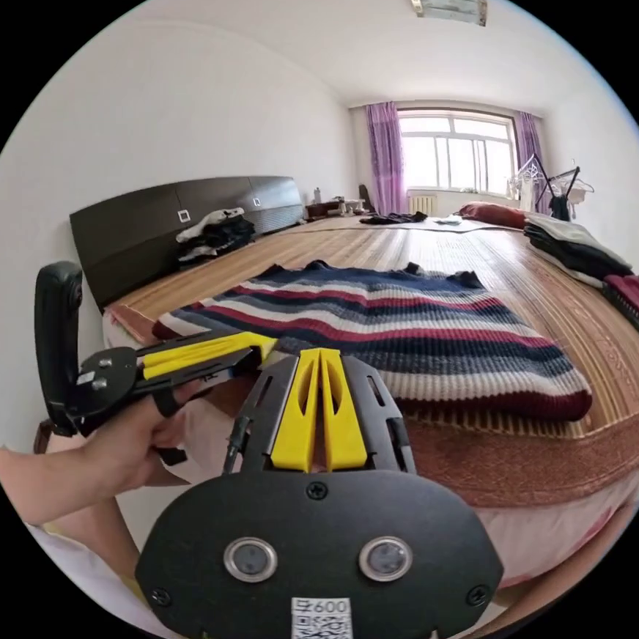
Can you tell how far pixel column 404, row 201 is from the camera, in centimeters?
431.7 centimeters.
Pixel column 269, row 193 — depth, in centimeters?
231.0 centimeters.
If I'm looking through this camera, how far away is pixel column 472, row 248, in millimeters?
776 millimeters.
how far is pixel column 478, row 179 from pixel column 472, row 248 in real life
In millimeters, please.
5123 millimeters.
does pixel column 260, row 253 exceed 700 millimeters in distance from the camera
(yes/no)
Yes.
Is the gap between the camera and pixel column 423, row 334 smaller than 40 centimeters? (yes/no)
Yes.
